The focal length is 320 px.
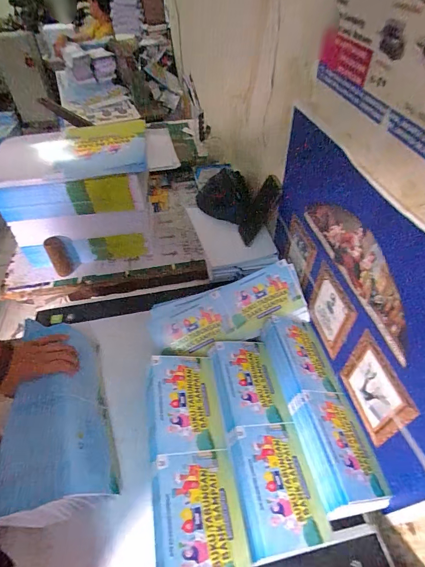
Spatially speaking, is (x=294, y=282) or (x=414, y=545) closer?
(x=414, y=545)

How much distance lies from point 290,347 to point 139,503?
358 millimetres

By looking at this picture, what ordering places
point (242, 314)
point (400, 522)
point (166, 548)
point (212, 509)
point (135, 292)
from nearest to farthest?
point (166, 548), point (212, 509), point (400, 522), point (242, 314), point (135, 292)

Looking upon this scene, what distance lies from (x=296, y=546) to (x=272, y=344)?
0.928 feet

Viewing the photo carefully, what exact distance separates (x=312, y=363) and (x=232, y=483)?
24.5cm

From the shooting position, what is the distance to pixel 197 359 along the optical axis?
562 millimetres

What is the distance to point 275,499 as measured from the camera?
17.05 inches

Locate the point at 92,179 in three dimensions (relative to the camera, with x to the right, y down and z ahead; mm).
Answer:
(-262, -228, 683)

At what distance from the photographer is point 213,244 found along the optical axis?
86.8 cm

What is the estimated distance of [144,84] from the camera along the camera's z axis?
1.944 meters

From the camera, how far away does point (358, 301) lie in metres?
0.492

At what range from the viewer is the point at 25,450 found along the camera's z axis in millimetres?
473

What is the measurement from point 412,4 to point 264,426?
1.818 feet

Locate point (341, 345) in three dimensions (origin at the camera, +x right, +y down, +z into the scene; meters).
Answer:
(0.226, 0.107, 0.555)

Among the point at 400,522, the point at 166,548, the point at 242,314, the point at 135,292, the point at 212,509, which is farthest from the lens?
the point at 135,292

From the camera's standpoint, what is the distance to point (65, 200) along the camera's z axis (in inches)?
28.26

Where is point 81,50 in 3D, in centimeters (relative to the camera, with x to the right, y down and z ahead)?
(-95.0, -169.2, 224.0)

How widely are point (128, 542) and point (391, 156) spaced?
65.8cm

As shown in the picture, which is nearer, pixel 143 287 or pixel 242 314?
pixel 242 314

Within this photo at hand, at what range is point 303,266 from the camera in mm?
654

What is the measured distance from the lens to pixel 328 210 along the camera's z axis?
1.714 ft

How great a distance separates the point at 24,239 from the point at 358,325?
76.8cm

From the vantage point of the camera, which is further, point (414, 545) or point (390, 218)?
point (414, 545)
